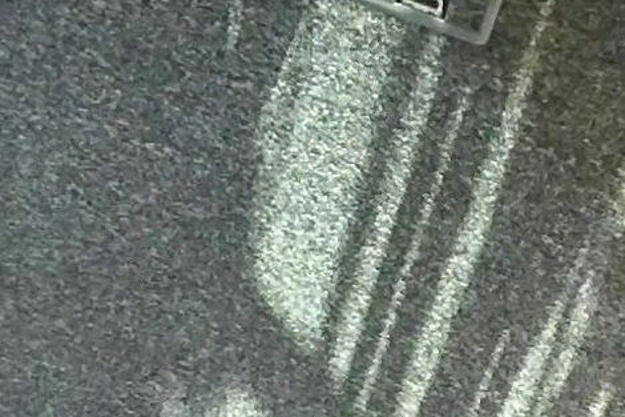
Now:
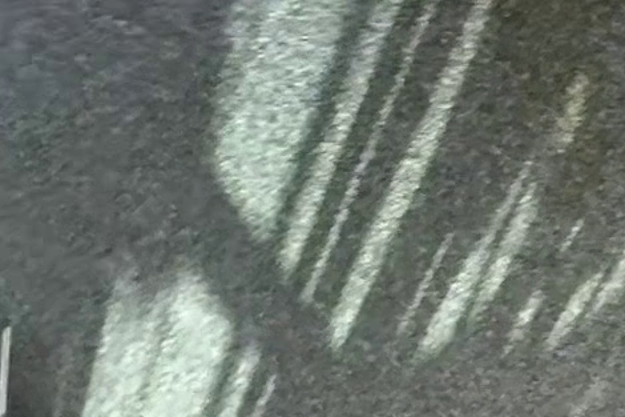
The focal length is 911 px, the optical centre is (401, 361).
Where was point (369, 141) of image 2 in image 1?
[411, 242]
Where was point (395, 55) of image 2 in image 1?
[432, 152]
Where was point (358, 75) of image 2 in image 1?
[395, 175]
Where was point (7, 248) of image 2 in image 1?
[52, 378]
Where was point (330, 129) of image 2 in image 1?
[370, 233]
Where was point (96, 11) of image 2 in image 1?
[124, 136]
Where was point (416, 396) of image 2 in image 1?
out of view
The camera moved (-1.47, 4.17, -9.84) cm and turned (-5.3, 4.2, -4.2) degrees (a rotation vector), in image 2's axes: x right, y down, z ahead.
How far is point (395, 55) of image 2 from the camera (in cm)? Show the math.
Same point in image 1: (432, 152)
Lens distortion: small
Without the rotation = (432, 152) rotated by (5.3, -4.2, 4.2) degrees = (384, 62)
Disparity in x = 384 - 395 = -11 px
Pixels from centre = 384 - 401 = -17 px
Depth = (focal length · move right - pixels from centre · move ahead) / disparity = (911 · (-1.47) - (-17) · (-9.84)) / (-11) = (-1339.17 - 167.28) / (-11) = -1506.45 / (-11) = 137.0 cm
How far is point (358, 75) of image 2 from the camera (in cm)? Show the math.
Same point in image 1: (395, 175)
Lens distortion: small
Without the rotation = (395, 175) rotated by (5.3, -4.2, 4.2) degrees = (344, 82)
Disparity in x = 344 - 358 = -14 px
Pixels from centre = 344 - 401 = -57 px
Depth = (focal length · move right - pixels from centre · move ahead) / disparity = (911 · (-1.47) - (-57) · (-9.84)) / (-14) = (-1339.17 - 560.88) / (-14) = -1900.05 / (-14) = 135.7 cm
